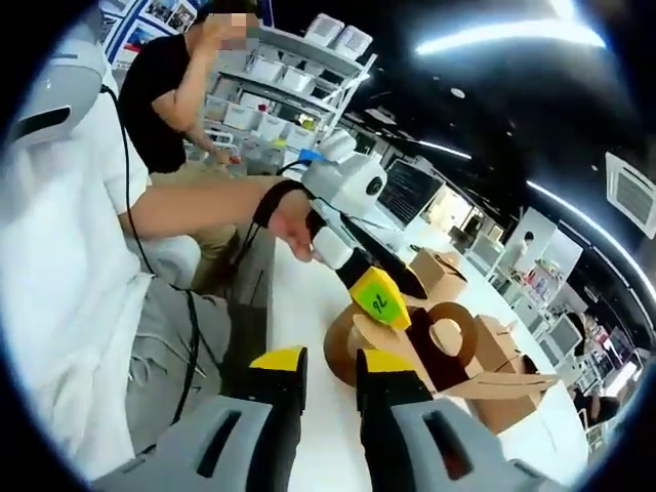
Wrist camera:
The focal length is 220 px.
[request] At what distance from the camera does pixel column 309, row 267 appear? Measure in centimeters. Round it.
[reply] 33 cm
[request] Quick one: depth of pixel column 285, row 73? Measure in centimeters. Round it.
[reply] 156 cm
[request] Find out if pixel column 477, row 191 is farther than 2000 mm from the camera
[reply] Yes
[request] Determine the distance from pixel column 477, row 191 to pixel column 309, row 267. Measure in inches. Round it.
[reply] 236 in
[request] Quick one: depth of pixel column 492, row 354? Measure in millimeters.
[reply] 219 mm
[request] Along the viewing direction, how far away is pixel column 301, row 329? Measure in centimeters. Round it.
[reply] 22 cm
